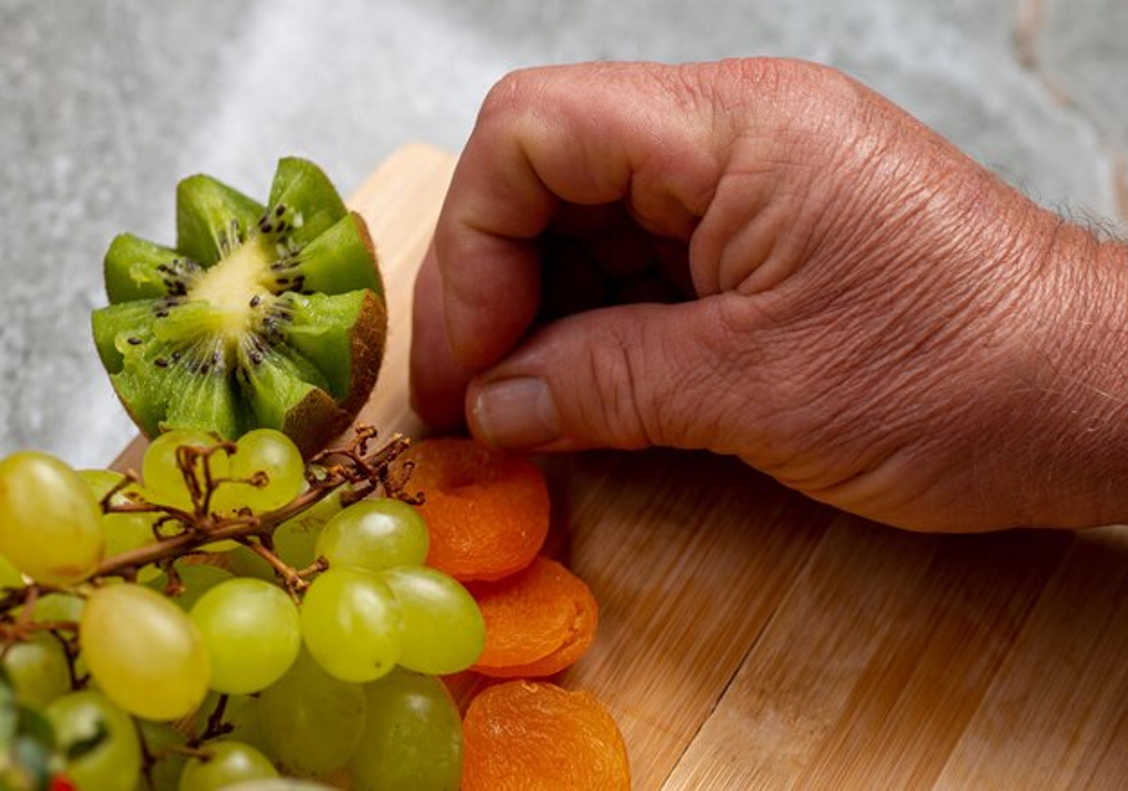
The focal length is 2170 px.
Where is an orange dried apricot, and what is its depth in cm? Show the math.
Position in the image: (480, 507)
Edges: (431, 440), (521, 568)
Apparent size = sqrt((521 - 431)**2 + (568 - 440)**2) = 156 px
True size ~ 2.7 cm
Depth = focal length * true size / apparent size = 2170 * 2.7 / 156 = 37.6 cm
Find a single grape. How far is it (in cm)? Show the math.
Position in the image: (145, 651)
Edges: (92, 593), (193, 709)
Apparent size = sqrt((193 - 92)**2 + (709 - 593)**2) = 154 px
True size ~ 2.1 cm
Depth = focal length * true size / apparent size = 2170 * 2.1 / 154 = 29.6 cm
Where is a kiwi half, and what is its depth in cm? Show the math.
Position in the image: (247, 314)
Edges: (107, 364), (377, 267)
Apparent size = sqrt((377 - 107)**2 + (364 - 267)**2) = 287 px
True size ~ 5.0 cm
Depth = focal length * true size / apparent size = 2170 * 5.0 / 287 = 37.8 cm
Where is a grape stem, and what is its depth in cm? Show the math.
Position in the image: (260, 525)
Edges: (90, 575), (408, 463)
Apparent size = sqrt((408 - 90)**2 + (575 - 463)**2) = 337 px
True size ~ 5.3 cm
Depth = focal length * true size / apparent size = 2170 * 5.3 / 337 = 34.1 cm
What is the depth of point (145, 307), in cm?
38.2
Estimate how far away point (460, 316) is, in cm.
38.5
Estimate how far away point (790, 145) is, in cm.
35.7
